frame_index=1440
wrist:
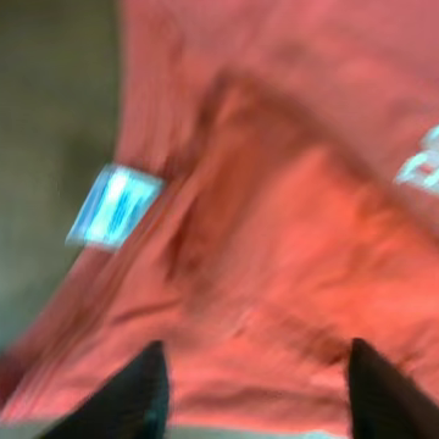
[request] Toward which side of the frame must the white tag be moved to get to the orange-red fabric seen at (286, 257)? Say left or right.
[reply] right
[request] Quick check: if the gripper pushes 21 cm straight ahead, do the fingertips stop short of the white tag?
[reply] no
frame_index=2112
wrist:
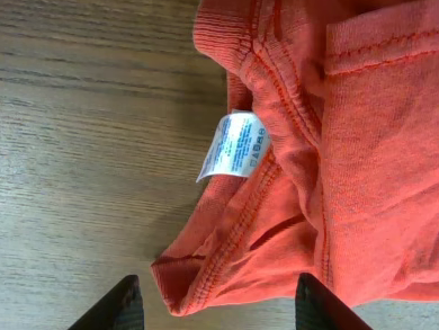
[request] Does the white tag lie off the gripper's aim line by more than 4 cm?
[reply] no
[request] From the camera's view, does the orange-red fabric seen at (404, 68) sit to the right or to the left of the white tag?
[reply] right
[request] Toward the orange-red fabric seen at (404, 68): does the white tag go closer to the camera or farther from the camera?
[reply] closer
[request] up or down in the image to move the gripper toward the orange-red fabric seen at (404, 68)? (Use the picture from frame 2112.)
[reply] up
